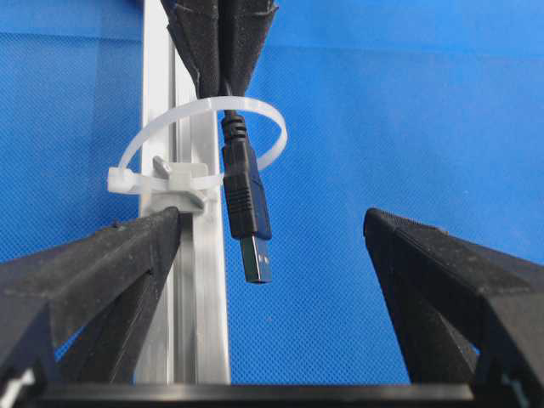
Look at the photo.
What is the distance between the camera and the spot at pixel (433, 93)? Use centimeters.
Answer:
It's 28.7 cm away.
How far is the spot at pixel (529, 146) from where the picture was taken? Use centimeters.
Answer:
Close to 27.9 cm.
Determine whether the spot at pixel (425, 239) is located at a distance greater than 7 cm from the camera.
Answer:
yes
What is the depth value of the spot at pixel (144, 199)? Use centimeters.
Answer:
It's 20.1 cm away.
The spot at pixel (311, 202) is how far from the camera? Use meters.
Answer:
It's roughly 0.240 m from the lens.
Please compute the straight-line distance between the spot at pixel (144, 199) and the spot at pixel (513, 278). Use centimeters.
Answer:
Roughly 14.0 cm in a straight line.
